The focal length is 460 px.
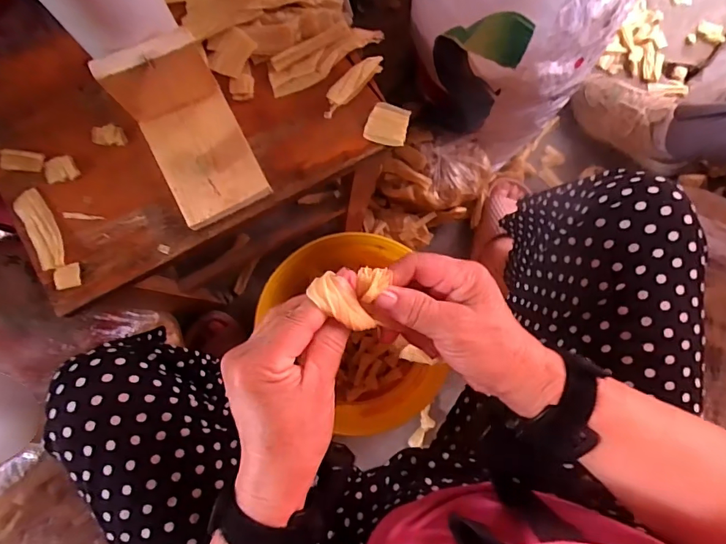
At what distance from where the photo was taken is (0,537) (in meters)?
0.47

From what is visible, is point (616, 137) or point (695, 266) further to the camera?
point (616, 137)

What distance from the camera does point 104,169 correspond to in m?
0.41

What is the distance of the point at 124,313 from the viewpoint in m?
0.53

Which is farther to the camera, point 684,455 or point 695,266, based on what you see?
point 695,266

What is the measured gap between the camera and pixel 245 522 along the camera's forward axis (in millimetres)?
260

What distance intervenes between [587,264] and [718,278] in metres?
0.37

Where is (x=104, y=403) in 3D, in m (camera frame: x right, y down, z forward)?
(-0.198, 0.101, 0.350)

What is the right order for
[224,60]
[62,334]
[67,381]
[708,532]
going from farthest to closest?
1. [62,334]
2. [224,60]
3. [67,381]
4. [708,532]

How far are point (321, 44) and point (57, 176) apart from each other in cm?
26.6

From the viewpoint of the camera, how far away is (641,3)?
940 millimetres

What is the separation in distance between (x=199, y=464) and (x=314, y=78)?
34.6cm

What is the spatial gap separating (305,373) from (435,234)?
0.62 m

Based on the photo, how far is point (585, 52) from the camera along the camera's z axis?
0.65m

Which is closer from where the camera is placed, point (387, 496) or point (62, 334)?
point (387, 496)

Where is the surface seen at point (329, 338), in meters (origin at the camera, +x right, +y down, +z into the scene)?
(-0.020, 0.041, 0.280)

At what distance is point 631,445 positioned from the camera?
11.20 inches

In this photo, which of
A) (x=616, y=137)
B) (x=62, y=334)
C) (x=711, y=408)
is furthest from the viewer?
(x=616, y=137)

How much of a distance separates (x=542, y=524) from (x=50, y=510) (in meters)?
0.50

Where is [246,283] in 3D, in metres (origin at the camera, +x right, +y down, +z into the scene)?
(-0.205, 0.020, 0.805)

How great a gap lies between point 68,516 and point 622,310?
59.5cm

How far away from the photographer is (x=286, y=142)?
418mm

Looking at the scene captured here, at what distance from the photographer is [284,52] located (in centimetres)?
42.1
